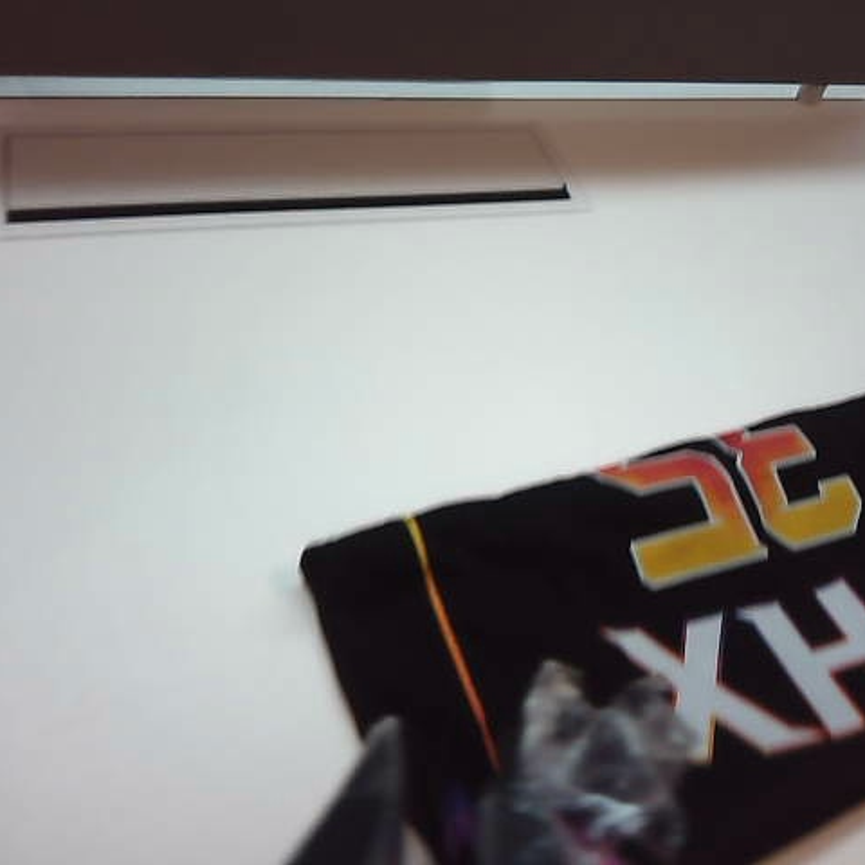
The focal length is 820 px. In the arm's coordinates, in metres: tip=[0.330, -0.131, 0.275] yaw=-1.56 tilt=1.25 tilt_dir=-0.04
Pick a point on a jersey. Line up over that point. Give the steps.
Jersey: pixel (730, 597)
Where the gripper would land: below the picture
Offset right in the picture ≈ 0.151 m
Offset up in the picture ≈ 0.181 m
Picture right, in the arm's axes = (cos(yaw), sin(yaw)) = (cos(-1.56), sin(-1.56)) = (0.011, -1.000)
Picture up, in the arm's axes = (-sin(yaw), cos(yaw)) = (1.000, 0.011)
Move = offset right × picture right + offset up × picture up = 0.151 × (0.011, -1.000) + 0.181 × (1.000, 0.011) = (0.183, -0.149) m
New position = tip + move = (0.330, -0.131) + (0.183, -0.149) = (0.513, -0.280) m
Distance to move = √(0.183² + (-0.149)²) = 0.236 m
Lined up already (within 0.02 m)? 0.236 ≥ 0.02, so no
